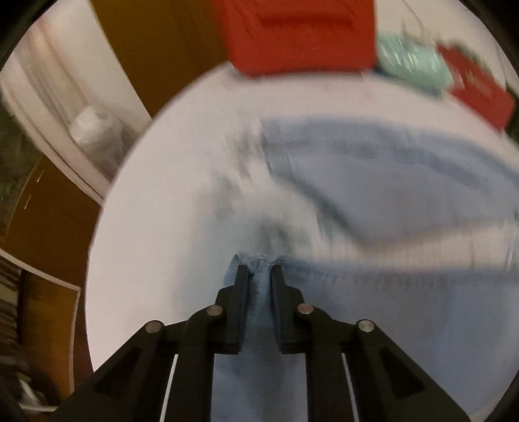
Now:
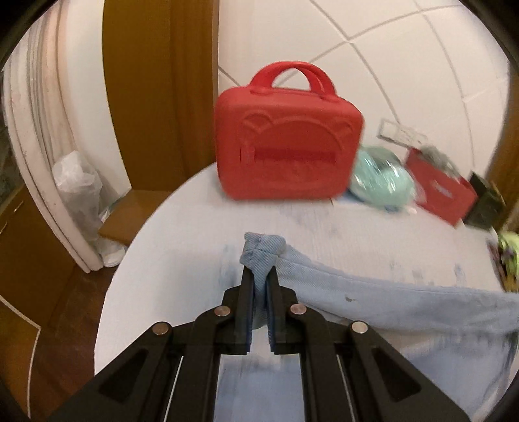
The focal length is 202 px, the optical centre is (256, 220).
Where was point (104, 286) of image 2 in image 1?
hidden
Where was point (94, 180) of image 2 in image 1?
[112, 124]
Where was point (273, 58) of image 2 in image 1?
out of view
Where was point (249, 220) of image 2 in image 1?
[267, 92]
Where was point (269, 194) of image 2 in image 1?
[286, 67]
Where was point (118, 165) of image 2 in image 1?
[135, 104]
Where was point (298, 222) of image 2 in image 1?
[325, 90]
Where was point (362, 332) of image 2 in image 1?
on the gripper
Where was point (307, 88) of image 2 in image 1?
out of view
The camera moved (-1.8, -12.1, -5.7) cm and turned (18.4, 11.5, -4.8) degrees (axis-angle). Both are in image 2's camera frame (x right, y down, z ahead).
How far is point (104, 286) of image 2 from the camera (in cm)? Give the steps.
In image 1: hidden, so can't triangulate
Depth by eye ≈ 104.2 cm
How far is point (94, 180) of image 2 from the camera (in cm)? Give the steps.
In image 1: (112, 124)
Lens distortion: too large to triangulate
Depth by eye ≈ 80.3 cm
